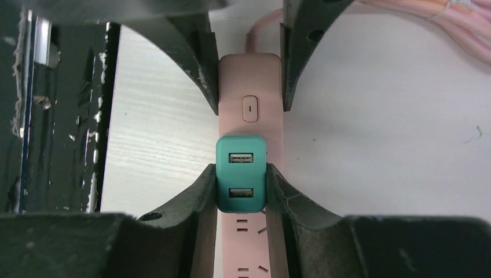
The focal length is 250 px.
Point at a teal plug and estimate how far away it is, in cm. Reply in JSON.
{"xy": [241, 174], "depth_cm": 12.7}
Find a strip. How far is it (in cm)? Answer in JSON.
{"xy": [250, 81], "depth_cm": 17.1}
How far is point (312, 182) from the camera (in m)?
0.212
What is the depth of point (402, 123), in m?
0.206
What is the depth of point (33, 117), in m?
0.209
